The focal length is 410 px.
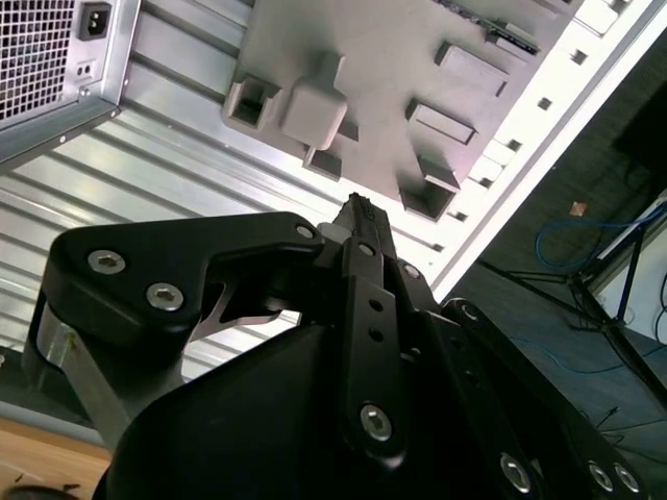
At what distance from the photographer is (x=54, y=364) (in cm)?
8.3

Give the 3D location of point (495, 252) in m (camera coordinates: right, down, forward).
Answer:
(0.558, 0.021, 1.408)

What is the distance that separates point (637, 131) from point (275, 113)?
1.252 metres

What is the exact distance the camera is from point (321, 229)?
0.445 feet

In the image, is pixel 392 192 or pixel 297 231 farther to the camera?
pixel 392 192

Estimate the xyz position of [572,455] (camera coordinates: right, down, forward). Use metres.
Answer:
(0.049, 0.043, 0.083)

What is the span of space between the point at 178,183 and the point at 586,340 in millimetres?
1710

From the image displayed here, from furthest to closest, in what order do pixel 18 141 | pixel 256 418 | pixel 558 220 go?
pixel 558 220 > pixel 18 141 > pixel 256 418

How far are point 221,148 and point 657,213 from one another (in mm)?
1117

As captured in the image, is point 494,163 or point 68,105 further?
point 494,163

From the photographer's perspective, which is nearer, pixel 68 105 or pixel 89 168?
pixel 68 105

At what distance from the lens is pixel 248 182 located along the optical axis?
38.8cm

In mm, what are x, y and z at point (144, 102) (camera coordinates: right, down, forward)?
(-161, -124, 352)

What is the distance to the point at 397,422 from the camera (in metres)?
0.068

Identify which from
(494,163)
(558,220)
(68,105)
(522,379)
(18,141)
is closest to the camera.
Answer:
(522,379)

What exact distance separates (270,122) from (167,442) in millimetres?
325

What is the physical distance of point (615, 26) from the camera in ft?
1.012

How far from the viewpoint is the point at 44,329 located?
0.081 metres

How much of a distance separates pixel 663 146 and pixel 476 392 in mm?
1475

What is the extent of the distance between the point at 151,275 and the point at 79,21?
279mm

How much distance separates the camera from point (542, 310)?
1.522 meters

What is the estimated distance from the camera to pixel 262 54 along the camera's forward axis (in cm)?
32.3

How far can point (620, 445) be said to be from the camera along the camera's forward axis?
6.400 ft
